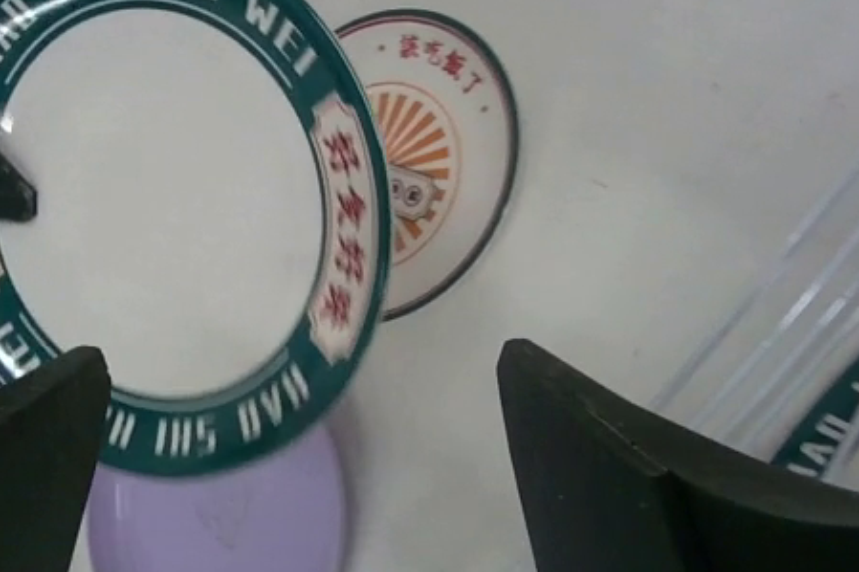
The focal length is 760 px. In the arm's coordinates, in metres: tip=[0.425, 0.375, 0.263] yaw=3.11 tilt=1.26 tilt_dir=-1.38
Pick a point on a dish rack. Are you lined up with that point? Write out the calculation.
Dish rack: pixel (858, 263)
Where the gripper would land if lowered straight down: (619, 436)
Offset right in the picture ≈ 0.099 m
Offset up in the picture ≈ 0.059 m
Picture right, in the arm's axes = (cos(yaw), sin(yaw)) = (cos(3.11), sin(3.11)) = (-1.000, 0.032)
Picture up, in the arm's axes = (-sin(yaw), cos(yaw)) = (-0.032, -1.000)
Move = offset right × picture right + offset up × picture up = 0.099 × (-1.000, 0.032) + 0.059 × (-0.032, -1.000) = (-0.101, -0.056) m
New position = tip + move = (0.425, 0.375) + (-0.101, -0.056) = (0.324, 0.319) m
Distance to move = √((-0.101)² + (-0.056)²) = 0.115 m
Lined up (within 0.02 m)? 0.115 ≥ 0.02, so no
